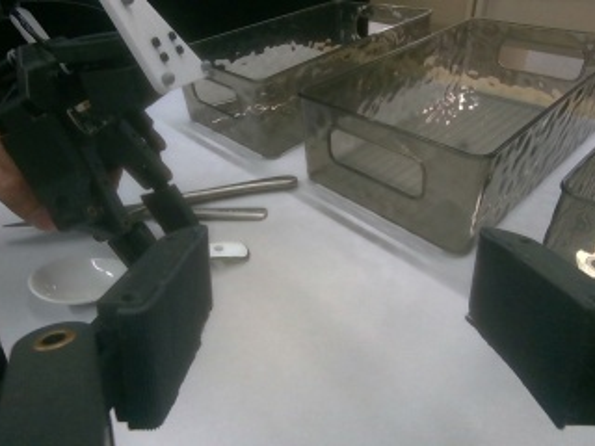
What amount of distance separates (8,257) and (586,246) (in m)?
0.38

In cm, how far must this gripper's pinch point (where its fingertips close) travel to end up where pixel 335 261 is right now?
16.1

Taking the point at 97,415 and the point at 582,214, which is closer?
the point at 97,415

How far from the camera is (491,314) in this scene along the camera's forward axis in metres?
0.10

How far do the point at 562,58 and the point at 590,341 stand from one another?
16.50 inches

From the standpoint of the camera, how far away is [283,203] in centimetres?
32.6

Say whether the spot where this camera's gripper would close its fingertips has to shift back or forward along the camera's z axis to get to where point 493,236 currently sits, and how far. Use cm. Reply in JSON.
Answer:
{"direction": "back", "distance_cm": 1.7}

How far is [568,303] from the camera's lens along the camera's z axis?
7.2cm

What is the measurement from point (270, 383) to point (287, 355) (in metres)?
0.02

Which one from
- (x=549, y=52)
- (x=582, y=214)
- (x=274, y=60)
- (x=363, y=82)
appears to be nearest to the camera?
(x=582, y=214)

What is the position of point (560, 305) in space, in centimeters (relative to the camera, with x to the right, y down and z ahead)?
(4.9, 1.5, 7.4)

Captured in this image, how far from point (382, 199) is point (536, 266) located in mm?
209

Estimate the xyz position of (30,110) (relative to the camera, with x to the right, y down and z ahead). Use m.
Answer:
(-0.118, -0.050, 0.179)

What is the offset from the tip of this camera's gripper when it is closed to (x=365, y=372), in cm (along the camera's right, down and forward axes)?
(2.5, 6.9, 9.6)

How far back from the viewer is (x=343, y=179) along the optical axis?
31.1 centimetres

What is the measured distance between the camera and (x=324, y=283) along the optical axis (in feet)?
0.84

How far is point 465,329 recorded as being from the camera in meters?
0.22

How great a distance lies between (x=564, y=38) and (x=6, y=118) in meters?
0.45

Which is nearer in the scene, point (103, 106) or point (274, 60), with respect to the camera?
point (103, 106)

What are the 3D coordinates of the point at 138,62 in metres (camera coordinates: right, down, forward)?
(-0.073, -0.074, 0.186)

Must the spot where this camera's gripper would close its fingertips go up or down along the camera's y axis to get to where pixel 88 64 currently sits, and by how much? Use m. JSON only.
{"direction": "up", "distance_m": 0.080}

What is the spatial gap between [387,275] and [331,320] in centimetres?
4.9

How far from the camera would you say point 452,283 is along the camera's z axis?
0.25 m

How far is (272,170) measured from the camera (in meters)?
0.37

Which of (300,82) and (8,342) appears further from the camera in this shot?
(300,82)

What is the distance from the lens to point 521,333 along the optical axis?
8.5 centimetres

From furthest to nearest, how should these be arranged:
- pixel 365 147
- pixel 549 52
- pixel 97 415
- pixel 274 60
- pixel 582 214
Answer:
pixel 274 60 → pixel 549 52 → pixel 365 147 → pixel 582 214 → pixel 97 415
